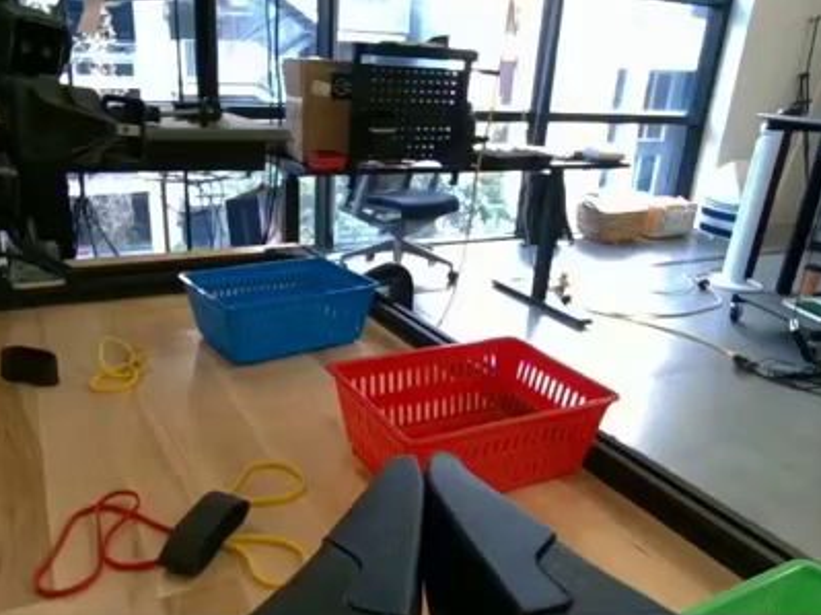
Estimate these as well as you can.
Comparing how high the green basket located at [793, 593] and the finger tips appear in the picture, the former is lower.
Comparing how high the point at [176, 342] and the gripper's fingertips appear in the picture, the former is higher.
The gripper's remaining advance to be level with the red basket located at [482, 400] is 36 centimeters.
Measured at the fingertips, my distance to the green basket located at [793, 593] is 23 centimeters.
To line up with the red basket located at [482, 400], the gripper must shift right.
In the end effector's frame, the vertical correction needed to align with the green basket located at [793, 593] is 12 centimeters down.
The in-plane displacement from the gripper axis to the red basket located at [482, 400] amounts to 8 centimeters right and 14 centimeters down.
